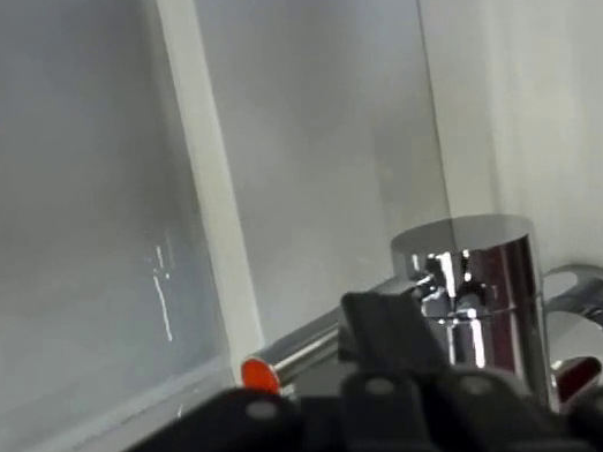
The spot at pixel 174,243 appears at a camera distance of 26 centimeters.
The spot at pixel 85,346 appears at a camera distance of 24 centimeters.
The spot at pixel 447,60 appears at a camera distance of 30 centimeters.
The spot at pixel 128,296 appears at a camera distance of 25 centimeters.
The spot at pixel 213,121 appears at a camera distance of 25 centimeters.
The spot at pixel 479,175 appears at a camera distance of 31 centimeters.
